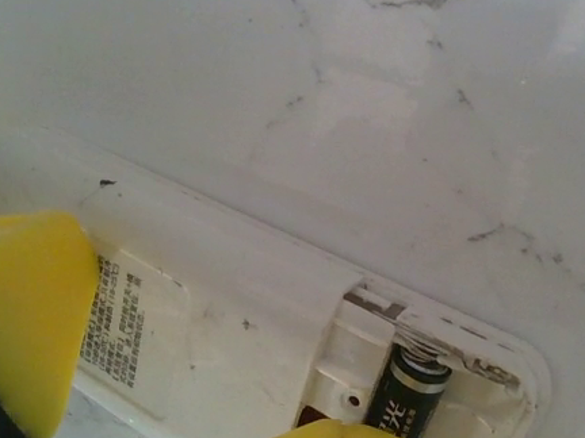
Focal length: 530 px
- Between the dark battery seen at column 410, row 391 and the spot at pixel column 81, row 31, which is nearer the lens?
- the dark battery seen at column 410, row 391
- Estimate depth: the white remote seen at column 247, row 307.
- 0.092 meters
- Estimate depth: the spot at pixel column 324, row 383.
- 0.089 meters
- What's the camera depth reading for the spot at pixel column 174, row 165?
- 0.118 meters
- Checking: how far is the spot at pixel column 30, row 265 from my camera right now?
- 0.088 meters
- What's the as-the-crow-flies distance from the white remote seen at column 247, row 307 to the dark battery seen at column 410, row 391?
- 0.031 meters
- How far are the spot at pixel column 233, row 367 and the spot at pixel column 501, row 229 from each other?
- 0.053 meters
